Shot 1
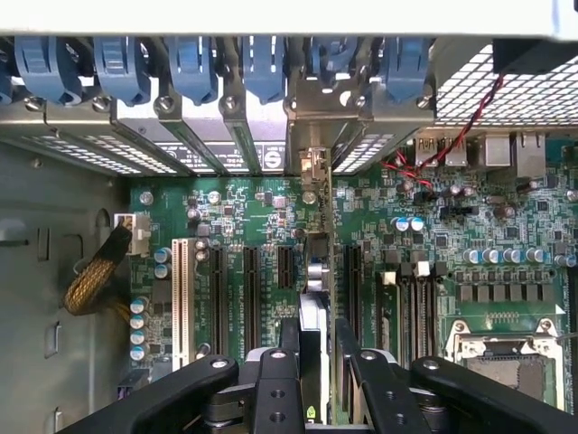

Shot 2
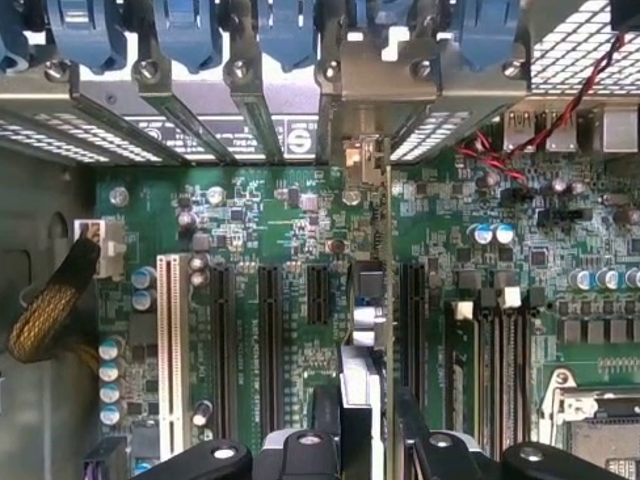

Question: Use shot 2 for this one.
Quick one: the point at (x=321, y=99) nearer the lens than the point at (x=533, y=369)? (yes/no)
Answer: yes

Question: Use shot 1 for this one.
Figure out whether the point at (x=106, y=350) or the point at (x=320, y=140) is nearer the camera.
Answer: the point at (x=320, y=140)

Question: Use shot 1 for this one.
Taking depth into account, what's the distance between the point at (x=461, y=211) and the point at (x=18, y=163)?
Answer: 22.3 centimetres

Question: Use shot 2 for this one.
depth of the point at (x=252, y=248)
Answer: 22.3 centimetres

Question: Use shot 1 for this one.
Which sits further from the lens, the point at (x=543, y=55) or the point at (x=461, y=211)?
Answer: the point at (x=461, y=211)

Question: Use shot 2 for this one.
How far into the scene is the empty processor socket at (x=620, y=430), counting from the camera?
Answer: 22.5 centimetres

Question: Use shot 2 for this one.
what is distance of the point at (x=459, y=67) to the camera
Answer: 11.5 centimetres

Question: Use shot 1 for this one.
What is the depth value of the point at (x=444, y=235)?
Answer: 22.1 centimetres

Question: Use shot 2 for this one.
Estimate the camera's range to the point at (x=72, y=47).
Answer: 10.3 centimetres

